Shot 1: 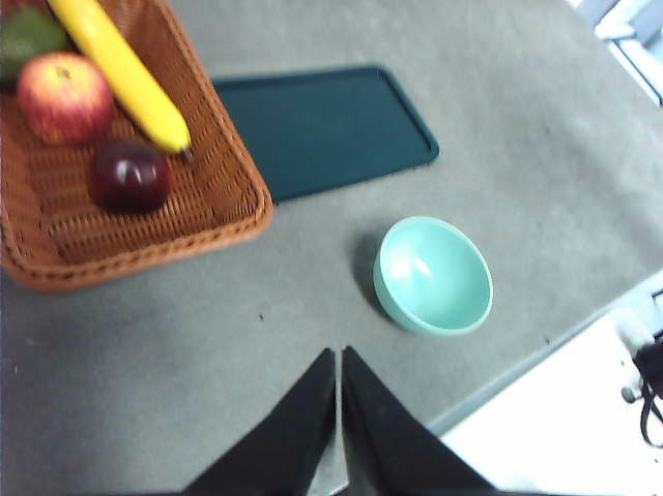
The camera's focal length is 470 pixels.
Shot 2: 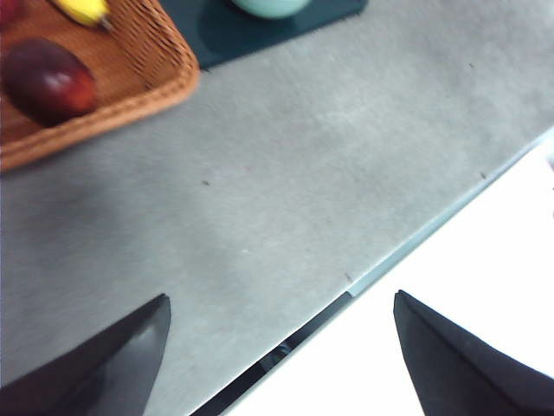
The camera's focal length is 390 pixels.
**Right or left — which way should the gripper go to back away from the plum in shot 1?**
Right.

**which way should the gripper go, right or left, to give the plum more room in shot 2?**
Right.

